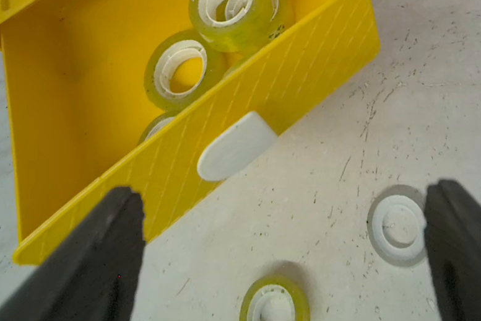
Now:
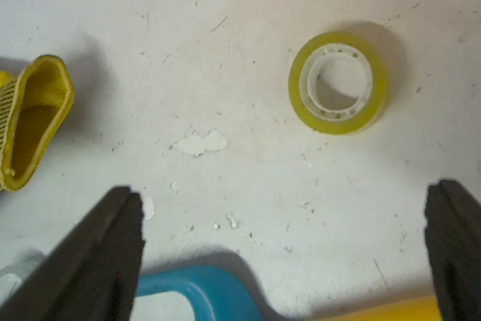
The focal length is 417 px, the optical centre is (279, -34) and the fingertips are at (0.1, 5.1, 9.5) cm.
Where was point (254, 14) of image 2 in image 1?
[210, 271]
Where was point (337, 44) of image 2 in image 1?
[269, 286]
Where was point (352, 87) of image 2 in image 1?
[283, 318]
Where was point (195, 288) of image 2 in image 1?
out of view
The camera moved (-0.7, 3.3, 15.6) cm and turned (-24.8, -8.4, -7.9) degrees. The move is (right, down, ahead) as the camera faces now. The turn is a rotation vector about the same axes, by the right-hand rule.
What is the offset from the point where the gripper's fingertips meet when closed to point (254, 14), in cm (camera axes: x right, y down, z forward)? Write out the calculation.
Match in image 1: (210, 271)
Lens distortion: small, but non-square pixels can throw off triangulation
Depth ≈ 24.8 cm
Right of the camera ≈ -1.5 cm
Down from the camera ≈ 2.6 cm
Offset = (right, down, depth) − fingertips = (-1.5, 2.6, 24.8) − (0.1, 5.1, 9.5) = (-1.6, -2.5, 15.3) cm
Between the fingers? no
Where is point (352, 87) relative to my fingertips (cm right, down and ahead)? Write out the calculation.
Match in image 1: (283, 318)
Lens distortion: small, but non-square pixels can throw off triangulation
Depth ≈ 21.2 cm
Right of the camera ≈ 3.7 cm
Down from the camera ≈ 5.7 cm
Offset = (right, down, depth) − fingertips = (3.7, 5.7, 21.2) − (0.1, 5.1, 9.5) = (3.6, 0.6, 11.7) cm
Between the fingers? no
